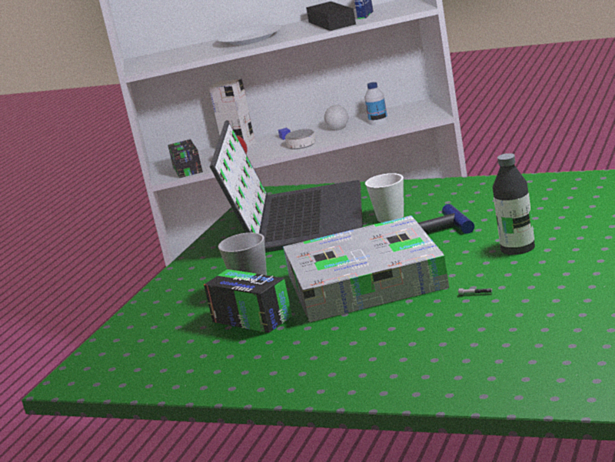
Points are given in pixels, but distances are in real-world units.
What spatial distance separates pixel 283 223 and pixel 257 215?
5.8cm

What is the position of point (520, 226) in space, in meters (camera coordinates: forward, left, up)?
(2.025, -0.378, 0.008)

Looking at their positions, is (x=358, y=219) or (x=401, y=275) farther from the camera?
(x=358, y=219)

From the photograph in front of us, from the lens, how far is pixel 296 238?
2.289m

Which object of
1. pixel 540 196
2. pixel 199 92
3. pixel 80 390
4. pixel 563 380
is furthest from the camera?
pixel 199 92

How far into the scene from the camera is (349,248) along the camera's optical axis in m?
2.055

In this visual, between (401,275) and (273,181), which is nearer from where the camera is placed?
(401,275)

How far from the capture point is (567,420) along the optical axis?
1520 mm

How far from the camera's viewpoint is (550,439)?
2.817 m

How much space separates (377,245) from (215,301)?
0.307 m

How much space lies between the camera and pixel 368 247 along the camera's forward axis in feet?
6.698

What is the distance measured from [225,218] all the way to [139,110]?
3.148 feet

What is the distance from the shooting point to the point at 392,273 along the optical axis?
6.370ft

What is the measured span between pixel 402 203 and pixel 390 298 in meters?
0.393

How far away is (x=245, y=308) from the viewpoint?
6.390 feet

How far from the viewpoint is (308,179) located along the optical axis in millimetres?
3514

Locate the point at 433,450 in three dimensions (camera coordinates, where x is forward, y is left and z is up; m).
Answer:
(2.869, -0.316, -0.551)

